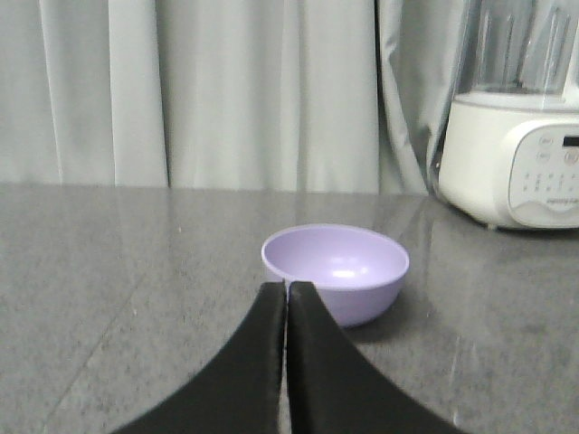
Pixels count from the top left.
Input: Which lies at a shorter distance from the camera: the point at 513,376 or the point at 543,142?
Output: the point at 513,376
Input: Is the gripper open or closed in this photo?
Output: It can't be told for sure, as only a thin dark shape at the bottom might be part of the gripper.
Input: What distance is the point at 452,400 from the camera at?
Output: 32.4 cm
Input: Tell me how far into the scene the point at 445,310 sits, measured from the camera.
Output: 43.7 cm
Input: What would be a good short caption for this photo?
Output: Purple bowl on a grey speckled surface
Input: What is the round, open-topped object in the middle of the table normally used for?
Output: Holding or serving food
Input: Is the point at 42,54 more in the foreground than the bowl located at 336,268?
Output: no
